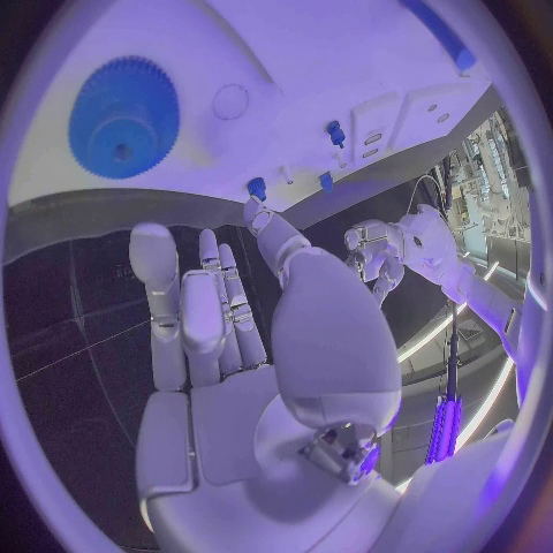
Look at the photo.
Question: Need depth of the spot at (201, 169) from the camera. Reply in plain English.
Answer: Relative to the camera, the spot at (201, 169) sits at a depth of 12.1 cm.

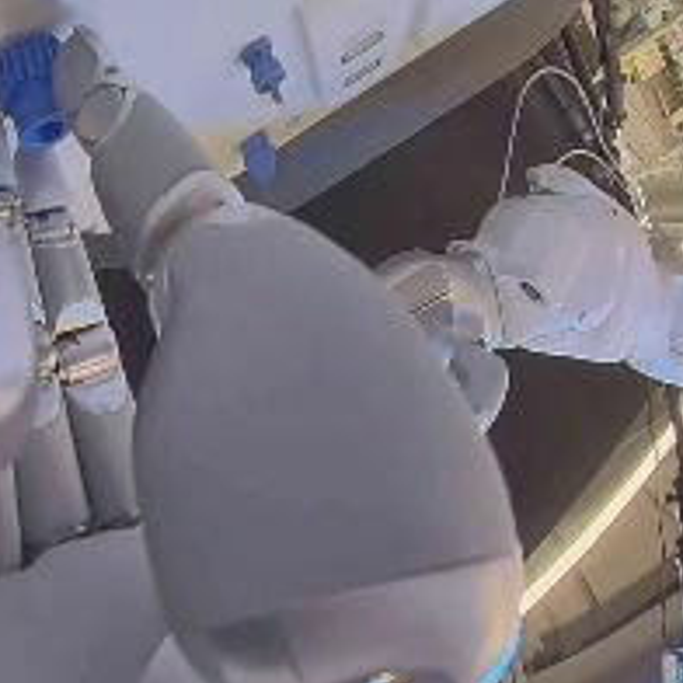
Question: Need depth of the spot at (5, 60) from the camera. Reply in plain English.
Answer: Relative to the camera, the spot at (5, 60) sits at a depth of 8.7 cm.

